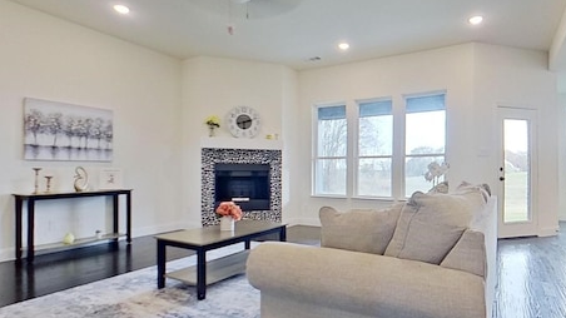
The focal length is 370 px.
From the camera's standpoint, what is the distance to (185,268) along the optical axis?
3638mm

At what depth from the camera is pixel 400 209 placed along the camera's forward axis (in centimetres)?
175

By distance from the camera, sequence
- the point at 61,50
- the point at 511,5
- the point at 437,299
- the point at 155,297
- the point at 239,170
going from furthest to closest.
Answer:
the point at 239,170 → the point at 61,50 → the point at 511,5 → the point at 155,297 → the point at 437,299

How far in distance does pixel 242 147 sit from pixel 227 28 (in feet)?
6.77

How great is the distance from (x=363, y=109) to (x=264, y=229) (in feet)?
12.2

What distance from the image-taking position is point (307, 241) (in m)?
5.39

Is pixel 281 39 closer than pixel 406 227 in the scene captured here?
No

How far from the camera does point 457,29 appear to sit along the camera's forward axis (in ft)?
16.0

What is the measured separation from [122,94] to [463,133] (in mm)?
5242

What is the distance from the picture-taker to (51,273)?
12.8 ft

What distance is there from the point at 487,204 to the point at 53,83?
5242 mm

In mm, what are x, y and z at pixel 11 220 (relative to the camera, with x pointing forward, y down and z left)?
(4615, 731, 3129)

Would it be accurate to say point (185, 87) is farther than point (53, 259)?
Yes

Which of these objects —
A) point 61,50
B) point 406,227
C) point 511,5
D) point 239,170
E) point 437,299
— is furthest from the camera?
point 239,170

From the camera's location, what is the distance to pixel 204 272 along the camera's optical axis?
300cm

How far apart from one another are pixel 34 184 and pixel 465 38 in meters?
6.06

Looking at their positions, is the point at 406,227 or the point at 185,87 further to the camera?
the point at 185,87

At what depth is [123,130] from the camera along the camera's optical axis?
5.85 meters

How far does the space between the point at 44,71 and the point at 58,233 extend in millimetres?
2053

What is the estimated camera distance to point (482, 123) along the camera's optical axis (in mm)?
5367

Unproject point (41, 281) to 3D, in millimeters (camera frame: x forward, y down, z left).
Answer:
(3652, 1146, 2230)

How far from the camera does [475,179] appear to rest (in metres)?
5.35

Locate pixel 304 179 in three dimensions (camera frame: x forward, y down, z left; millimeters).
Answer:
(7081, 404, -445)
